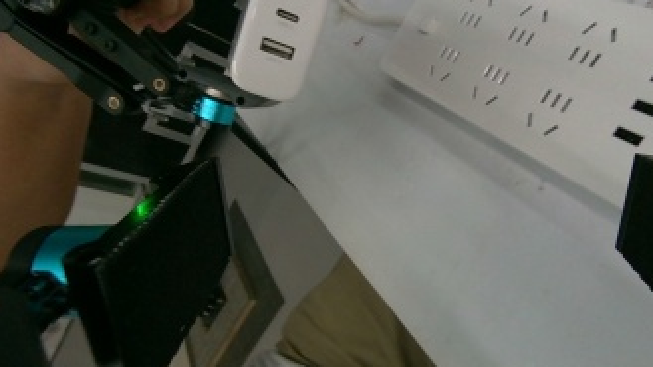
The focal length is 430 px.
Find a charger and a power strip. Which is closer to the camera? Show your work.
Charger: at (276, 34), depth ≈ 15.8 cm
Power strip: at (596, 80), depth ≈ 20.5 cm
Comparison: 15.8 < 20.5
Closer to the camera: charger
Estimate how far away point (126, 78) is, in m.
0.184
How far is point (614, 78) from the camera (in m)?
0.200
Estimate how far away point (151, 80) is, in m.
0.178
